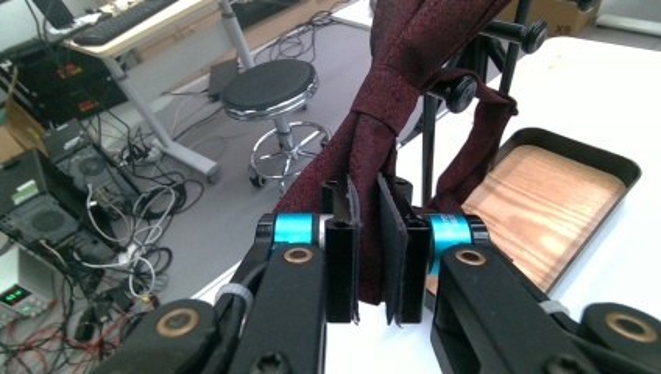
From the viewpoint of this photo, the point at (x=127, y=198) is 55.5 inches away.
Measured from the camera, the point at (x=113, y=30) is 39.5 inches away.
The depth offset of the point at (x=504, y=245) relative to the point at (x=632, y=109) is -3.2 inches.
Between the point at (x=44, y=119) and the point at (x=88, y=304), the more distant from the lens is the point at (x=44, y=119).
